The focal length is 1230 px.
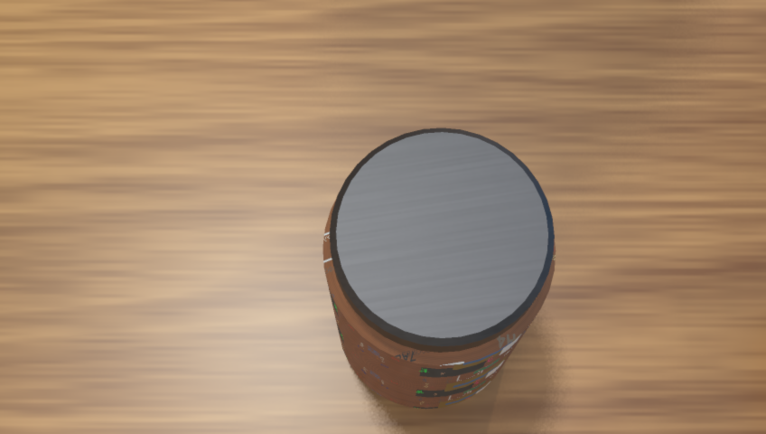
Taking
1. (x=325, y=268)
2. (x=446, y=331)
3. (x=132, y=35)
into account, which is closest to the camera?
(x=446, y=331)

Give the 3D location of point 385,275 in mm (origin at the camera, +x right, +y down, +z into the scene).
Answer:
(1, 16, 340)

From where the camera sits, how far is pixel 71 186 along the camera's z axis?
49.8 cm

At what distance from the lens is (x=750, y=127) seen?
1.654ft

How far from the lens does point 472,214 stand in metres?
0.345

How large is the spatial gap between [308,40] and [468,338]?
215 mm

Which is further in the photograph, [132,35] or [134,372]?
[132,35]

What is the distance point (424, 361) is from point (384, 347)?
12mm

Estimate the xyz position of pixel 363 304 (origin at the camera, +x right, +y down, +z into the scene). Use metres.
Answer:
(-0.005, 0.024, 0.339)

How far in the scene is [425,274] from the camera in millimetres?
340

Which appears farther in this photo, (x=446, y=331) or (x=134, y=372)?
(x=134, y=372)

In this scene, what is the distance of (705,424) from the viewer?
473 millimetres

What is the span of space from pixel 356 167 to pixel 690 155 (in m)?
0.202

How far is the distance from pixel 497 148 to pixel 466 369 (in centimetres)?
6.9

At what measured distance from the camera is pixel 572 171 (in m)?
0.499

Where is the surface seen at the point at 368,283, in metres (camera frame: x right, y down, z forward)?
(-0.004, 0.018, 0.340)

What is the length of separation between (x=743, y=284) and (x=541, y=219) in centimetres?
17.6

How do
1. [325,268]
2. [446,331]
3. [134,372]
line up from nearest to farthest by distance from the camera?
[446,331], [325,268], [134,372]

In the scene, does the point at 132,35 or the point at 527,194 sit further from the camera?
the point at 132,35

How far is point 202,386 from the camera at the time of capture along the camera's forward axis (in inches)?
18.80

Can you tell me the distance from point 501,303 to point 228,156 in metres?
0.195

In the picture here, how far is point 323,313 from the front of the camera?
48.5 centimetres

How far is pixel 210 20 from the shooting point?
0.517 meters
